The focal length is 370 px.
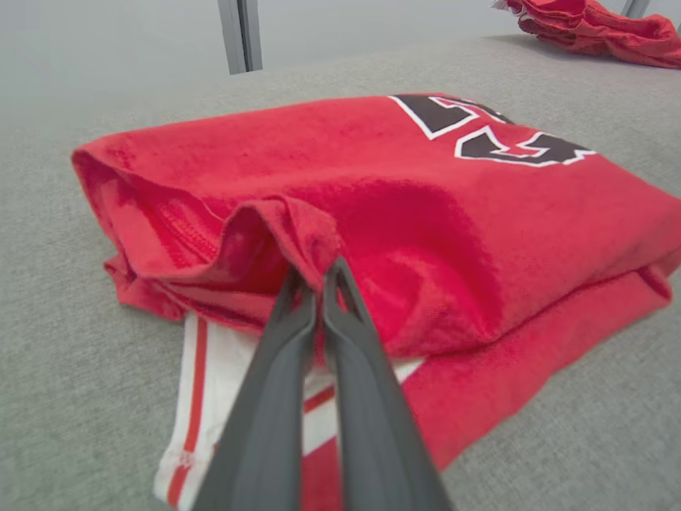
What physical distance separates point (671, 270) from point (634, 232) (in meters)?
0.042

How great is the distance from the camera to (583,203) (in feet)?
0.471

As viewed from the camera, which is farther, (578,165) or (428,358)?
(578,165)

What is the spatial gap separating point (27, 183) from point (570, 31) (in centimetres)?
47.8

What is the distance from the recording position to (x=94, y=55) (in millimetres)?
516

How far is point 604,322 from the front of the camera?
0.146m

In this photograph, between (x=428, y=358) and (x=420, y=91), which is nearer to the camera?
(x=428, y=358)

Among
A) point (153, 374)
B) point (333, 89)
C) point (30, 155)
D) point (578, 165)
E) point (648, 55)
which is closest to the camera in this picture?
point (153, 374)

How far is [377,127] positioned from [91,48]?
0.570m

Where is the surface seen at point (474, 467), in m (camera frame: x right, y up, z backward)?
(0.042, -0.066, -0.117)

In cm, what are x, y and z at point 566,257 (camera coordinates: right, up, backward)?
(8.0, -0.1, -13.1)

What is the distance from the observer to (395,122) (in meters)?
0.175

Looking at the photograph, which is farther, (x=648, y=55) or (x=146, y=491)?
(x=648, y=55)

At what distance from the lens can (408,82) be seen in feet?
0.987

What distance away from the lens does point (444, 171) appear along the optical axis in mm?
143

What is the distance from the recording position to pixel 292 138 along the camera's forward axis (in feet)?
0.542

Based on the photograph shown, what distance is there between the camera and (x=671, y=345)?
15.2 cm

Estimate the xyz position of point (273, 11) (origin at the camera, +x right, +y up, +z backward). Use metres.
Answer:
(-0.114, 0.415, -0.595)

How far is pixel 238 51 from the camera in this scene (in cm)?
61.0

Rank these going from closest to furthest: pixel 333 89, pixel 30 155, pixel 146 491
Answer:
pixel 146 491, pixel 30 155, pixel 333 89

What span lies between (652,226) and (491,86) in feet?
0.669

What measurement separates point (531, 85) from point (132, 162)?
1.037ft

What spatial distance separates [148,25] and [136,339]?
0.585 m
